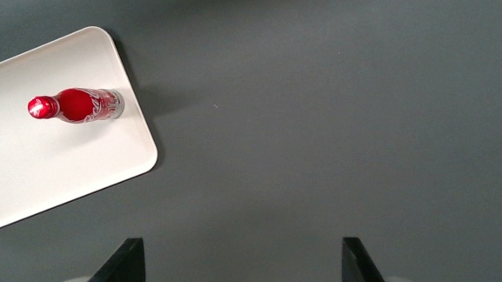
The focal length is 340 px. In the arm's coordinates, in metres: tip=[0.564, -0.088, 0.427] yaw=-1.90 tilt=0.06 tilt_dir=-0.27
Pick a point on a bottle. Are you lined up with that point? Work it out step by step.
Bottle: pixel (76, 105)
Going straight down, the gripper lands at: (257, 141)
Error right in the picture ≈ -0.235 m
Error up in the picture ≈ 0.068 m
Picture right, in the arm's axes = (cos(yaw), sin(yaw)) = (cos(-1.90), sin(-1.90)) = (-0.323, -0.946)
Picture up, in the arm's axes = (-sin(yaw), cos(yaw)) = (0.946, -0.323)
Move = error right * picture right + error up * picture up = -0.235 * (-0.323, -0.946) + 0.068 * (0.946, -0.323) = (0.140, 0.200) m
New position = tip + move = (0.564, -0.088) + (0.140, 0.200) = (0.704, 0.112) m
Distance to move = sqrt(0.140^2 + 0.200^2) = 0.244 m
Lined up (within 0.02 m)? 0.244 >= 0.02, so no
